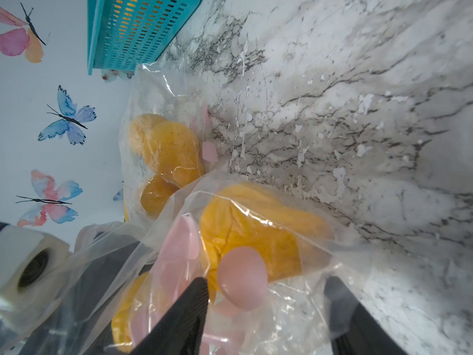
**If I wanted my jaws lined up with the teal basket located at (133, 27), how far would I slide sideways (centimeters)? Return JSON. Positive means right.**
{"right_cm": -18.5}

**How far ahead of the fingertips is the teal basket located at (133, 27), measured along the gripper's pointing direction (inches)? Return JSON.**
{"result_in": 11.0}

